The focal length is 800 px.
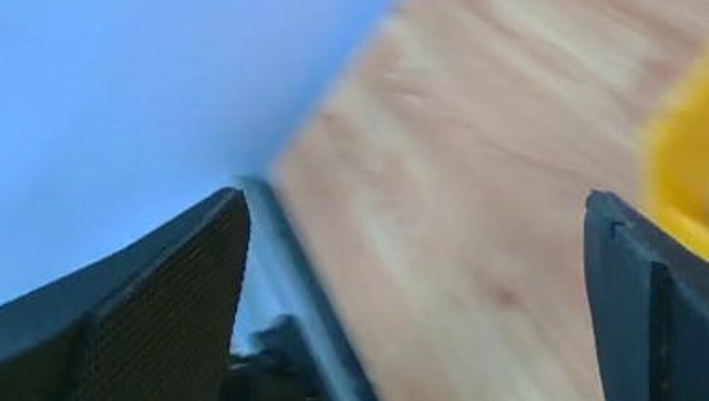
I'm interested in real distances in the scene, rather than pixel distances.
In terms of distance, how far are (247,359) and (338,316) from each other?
80 mm

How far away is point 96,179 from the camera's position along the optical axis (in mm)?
792

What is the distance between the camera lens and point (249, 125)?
811mm

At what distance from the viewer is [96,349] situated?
9.1 cm

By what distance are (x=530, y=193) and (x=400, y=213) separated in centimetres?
13.0

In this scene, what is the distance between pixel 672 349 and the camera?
90 mm

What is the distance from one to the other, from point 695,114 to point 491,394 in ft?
0.711

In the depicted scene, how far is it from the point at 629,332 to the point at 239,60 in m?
0.694

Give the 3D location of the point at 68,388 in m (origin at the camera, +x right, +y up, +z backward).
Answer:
(-0.028, -0.018, -0.085)

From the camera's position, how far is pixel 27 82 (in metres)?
0.724

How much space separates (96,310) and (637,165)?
1.409ft

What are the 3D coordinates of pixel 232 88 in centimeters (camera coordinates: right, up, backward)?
(-11.6, 10.9, -78.6)

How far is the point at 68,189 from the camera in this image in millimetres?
789

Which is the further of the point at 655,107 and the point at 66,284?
the point at 655,107

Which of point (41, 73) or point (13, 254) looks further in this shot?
point (13, 254)

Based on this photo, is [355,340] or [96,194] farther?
[96,194]

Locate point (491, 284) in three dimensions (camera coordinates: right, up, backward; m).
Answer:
(0.091, -0.054, -0.528)

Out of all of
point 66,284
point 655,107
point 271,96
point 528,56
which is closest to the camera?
point 66,284

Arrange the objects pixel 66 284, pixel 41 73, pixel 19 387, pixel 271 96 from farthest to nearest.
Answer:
pixel 271 96 > pixel 41 73 > pixel 66 284 > pixel 19 387

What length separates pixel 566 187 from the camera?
1.669 feet

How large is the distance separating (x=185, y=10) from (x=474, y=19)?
264 mm

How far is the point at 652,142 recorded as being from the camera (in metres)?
0.374

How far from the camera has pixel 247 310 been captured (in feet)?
2.445
